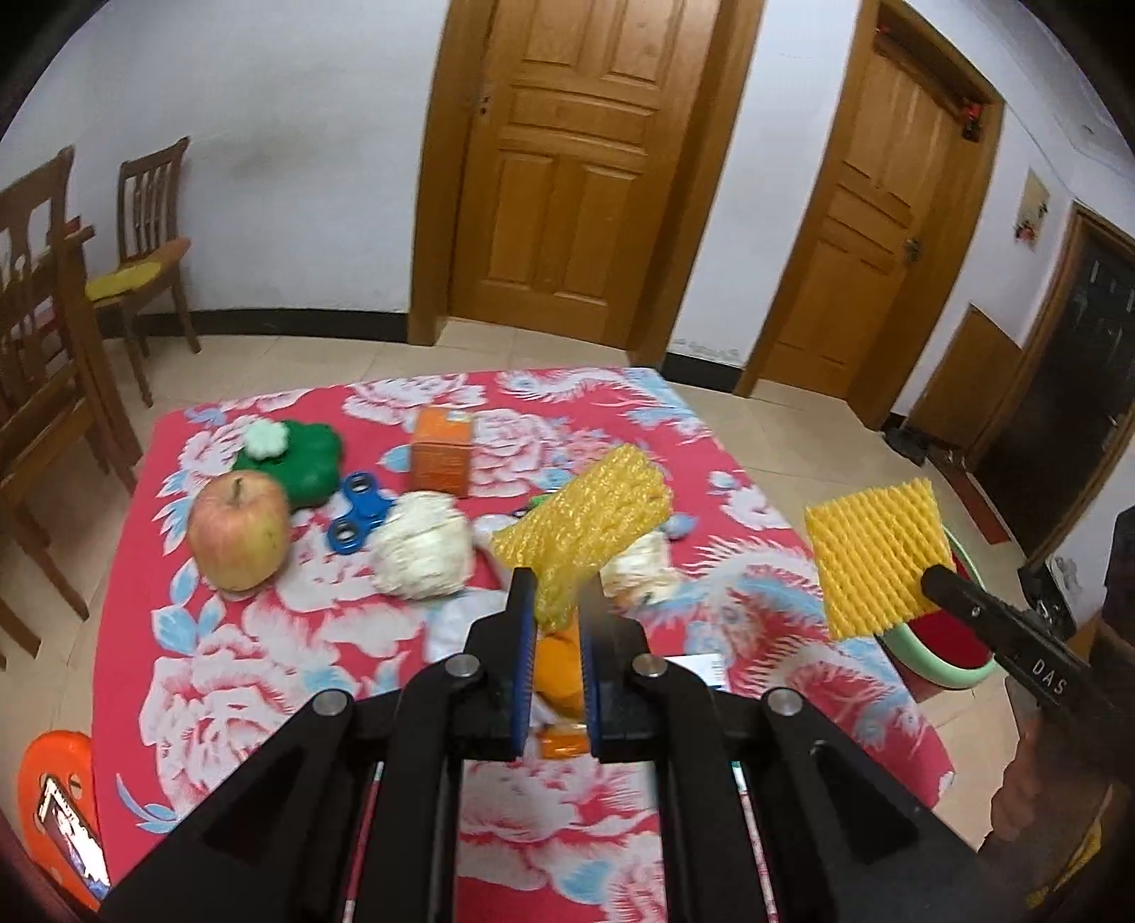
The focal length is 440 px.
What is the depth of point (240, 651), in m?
0.190
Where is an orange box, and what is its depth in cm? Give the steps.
Pixel: (443, 434)
Edge pixels: (410, 447), (471, 454)
Size in pixels = sqrt((471 - 410)^2 + (454 - 447)^2) = 61 px
Physical size ≈ 4.1 cm
Distance from the camera = focal length * physical size / size in pixels = 440 * 4.1 / 61 = 29.6 cm
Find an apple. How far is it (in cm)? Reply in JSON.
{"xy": [238, 530], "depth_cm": 19.0}
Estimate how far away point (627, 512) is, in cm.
12.7
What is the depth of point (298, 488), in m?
0.265
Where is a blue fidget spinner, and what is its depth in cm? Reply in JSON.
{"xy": [348, 533], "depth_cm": 26.9}
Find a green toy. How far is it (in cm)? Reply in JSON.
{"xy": [309, 463], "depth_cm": 27.8}
